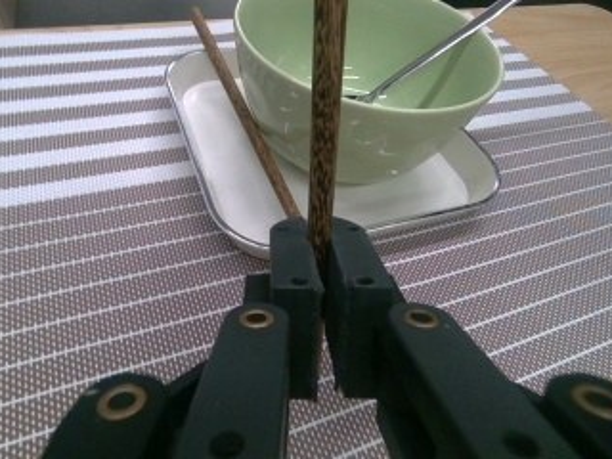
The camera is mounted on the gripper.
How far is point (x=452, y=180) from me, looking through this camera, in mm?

About 234 mm

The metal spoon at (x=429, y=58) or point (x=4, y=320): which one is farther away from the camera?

The metal spoon at (x=429, y=58)

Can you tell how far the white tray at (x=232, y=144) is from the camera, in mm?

About 219 mm

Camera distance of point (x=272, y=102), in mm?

About 171 mm

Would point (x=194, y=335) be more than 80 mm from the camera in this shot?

Yes

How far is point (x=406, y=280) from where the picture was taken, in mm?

About 191 mm

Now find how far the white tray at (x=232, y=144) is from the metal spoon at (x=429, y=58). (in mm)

About 109 mm

